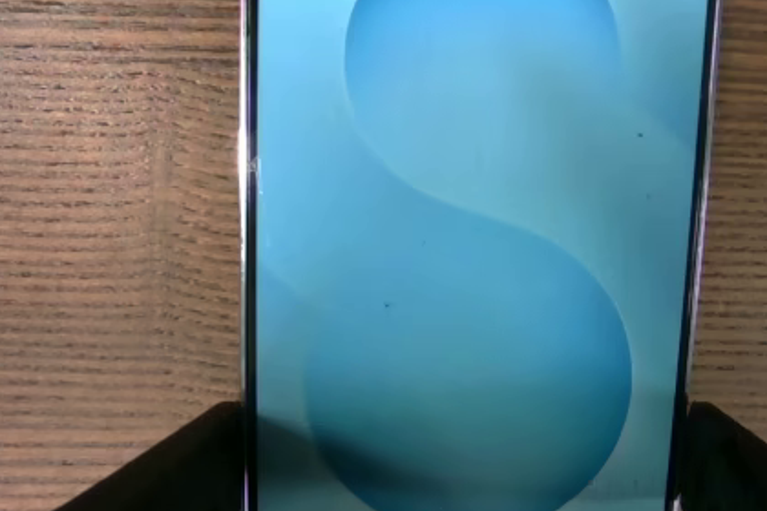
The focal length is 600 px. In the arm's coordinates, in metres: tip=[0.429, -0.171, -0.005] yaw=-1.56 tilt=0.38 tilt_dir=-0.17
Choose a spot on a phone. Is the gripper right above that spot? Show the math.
Phone: pixel (481, 30)
Going straight down, the gripper lands at: (466, 435)
Offset right in the picture ≈ 0.002 m
Offset up in the picture ≈ 0.063 m
Picture right, in the arm's axes = (cos(yaw), sin(yaw)) = (cos(-1.56), sin(-1.56)) = (0.011, -1.000)
Picture up, in the arm's axes = (-sin(yaw), cos(yaw)) = (1.000, 0.011)
Move = offset right × picture right + offset up × picture up = 0.002 × (0.011, -1.000) + 0.063 × (1.000, 0.011) = (0.063, -0.001) m
Goal = tip + move = (0.429, -0.171) + (0.063, -0.001) = (0.492, -0.172) m
Length of the move = √(0.063² + (-0.001)²) = 0.063 m
Lined up (within 0.02 m)? 0.063 ≥ 0.02, so no
